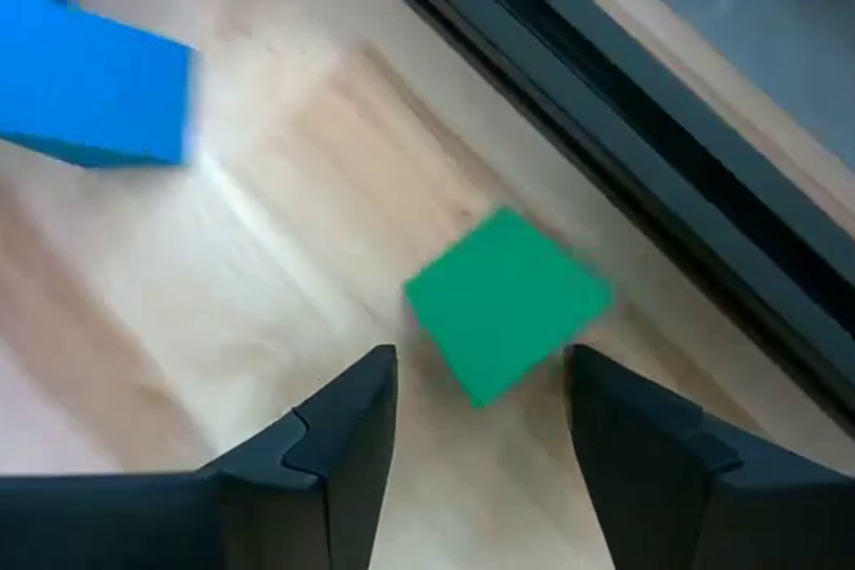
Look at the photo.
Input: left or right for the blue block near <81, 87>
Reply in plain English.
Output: The blue block near <81, 87>? left.
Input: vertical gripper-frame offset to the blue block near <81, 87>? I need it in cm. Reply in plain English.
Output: The blue block near <81, 87> is 5.7 centimetres up.
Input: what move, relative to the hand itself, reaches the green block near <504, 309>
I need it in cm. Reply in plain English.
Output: It needs 0.1 centimetres right, 1.5 centimetres up and 0.2 centimetres back.
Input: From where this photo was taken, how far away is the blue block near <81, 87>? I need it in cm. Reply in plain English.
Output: Looks like 11.1 centimetres.
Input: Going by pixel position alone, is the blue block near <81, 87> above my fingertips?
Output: Yes.
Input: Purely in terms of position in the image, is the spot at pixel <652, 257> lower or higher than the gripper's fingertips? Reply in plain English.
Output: In the image, the spot at pixel <652, 257> appears higher than the gripper's fingertips.
